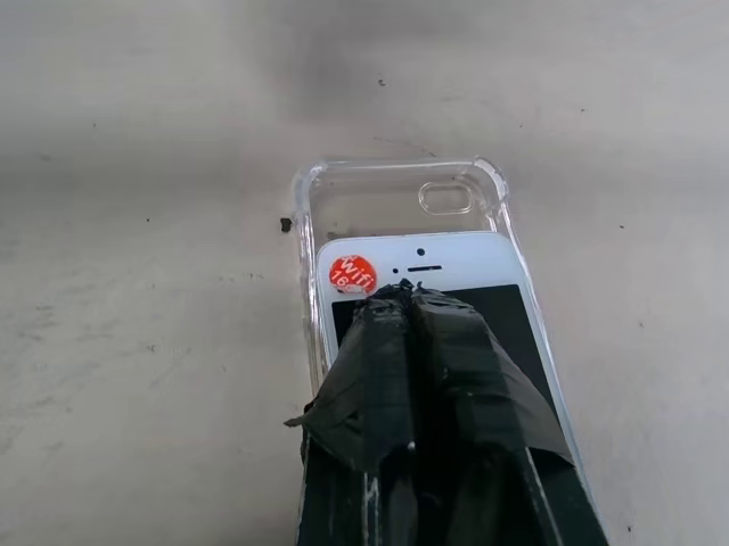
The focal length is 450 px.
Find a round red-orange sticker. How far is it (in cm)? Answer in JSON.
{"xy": [353, 273], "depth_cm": 11.1}
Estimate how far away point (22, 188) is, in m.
0.113
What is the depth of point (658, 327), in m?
0.143
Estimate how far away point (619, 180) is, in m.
0.160
